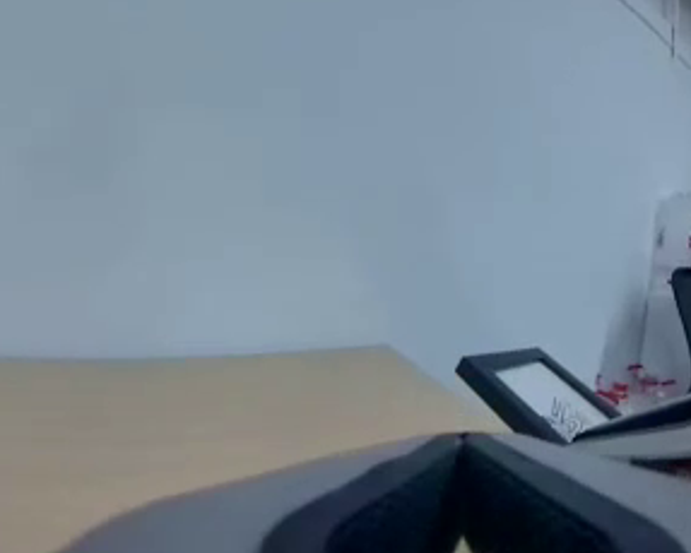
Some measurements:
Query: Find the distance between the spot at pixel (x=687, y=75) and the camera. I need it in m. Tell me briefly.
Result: Its depth is about 1.172 meters.
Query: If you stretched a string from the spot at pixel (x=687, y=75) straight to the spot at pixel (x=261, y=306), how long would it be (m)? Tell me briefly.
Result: That's roughly 2.227 meters.
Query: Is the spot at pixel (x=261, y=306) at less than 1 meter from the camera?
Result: Yes.
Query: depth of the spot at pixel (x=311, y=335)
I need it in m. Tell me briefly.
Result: The depth is 0.762 meters.
